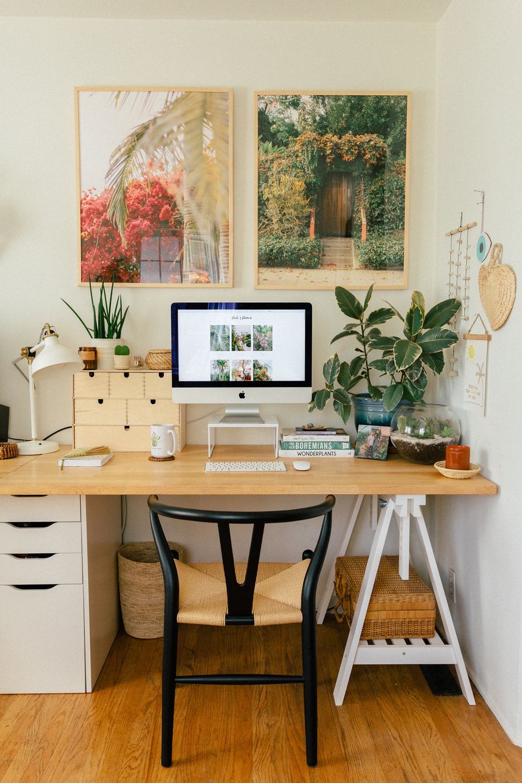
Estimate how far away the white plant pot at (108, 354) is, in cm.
243.2
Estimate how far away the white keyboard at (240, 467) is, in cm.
207.4
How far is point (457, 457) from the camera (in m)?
1.963
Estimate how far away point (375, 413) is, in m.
2.363
